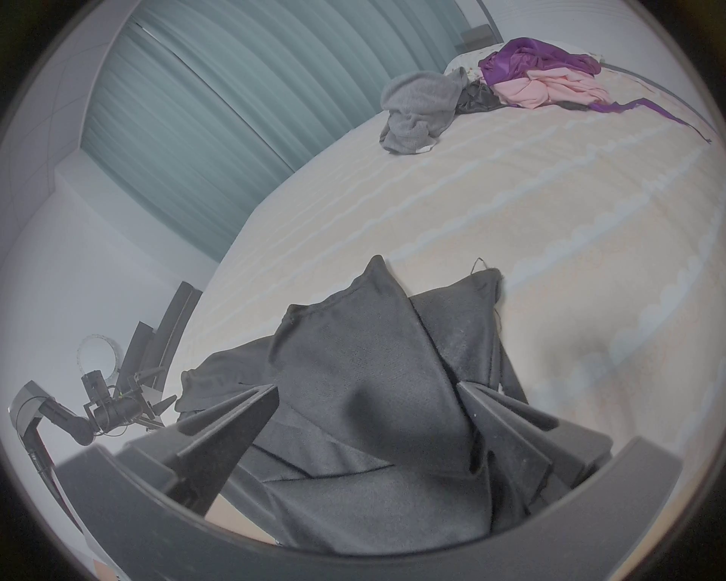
Is the separation between the spot at pixel [306, 121] and the camera under 2 metres? Write 1 for yes and 0 for no.
Answer: 1
From this vantage point, how far off is the spot at pixel [261, 398]? No need to be exact.
Answer: 0.07 metres
I want to know how far the spot at pixel [475, 138] is from the camera. No need to be exact.
Answer: 0.23 metres
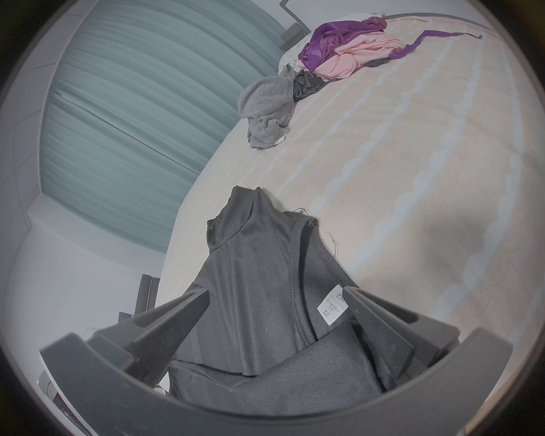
Is the separation between the spot at pixel [246, 216] and the camera under 0.5 metres? Write 1 for yes and 0 for no.
Answer: 1
From this vantage point, how far off is the spot at pixel [345, 268]? No need to be exact.
Answer: 0.12 metres
I want to know how far the spot at pixel [271, 137] is from the camera. No need to be exact.
Answer: 0.29 metres
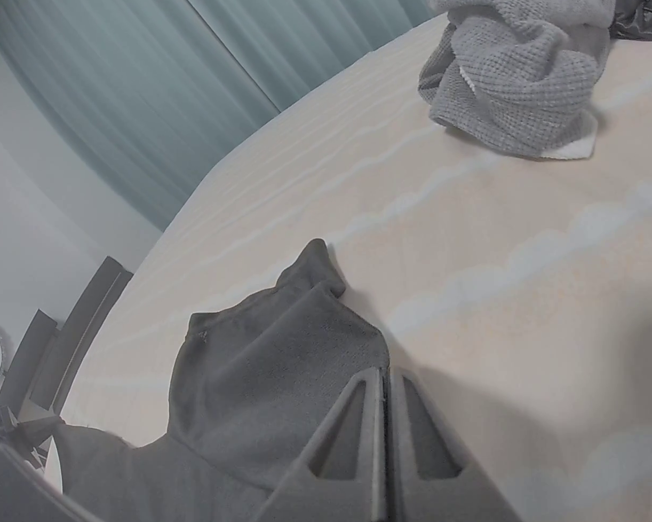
Is the separation between the spot at pixel [208, 106] and the camera under 2 metres? Write 1 for yes and 0 for no.
Answer: 1
From this vantage point, how far off is the spot at pixel [225, 55]? No need to be exact.
Answer: 1.16 metres
I want to know how far the spot at pixel [390, 227] is from the camera. No need to be exact.
Answer: 0.16 metres
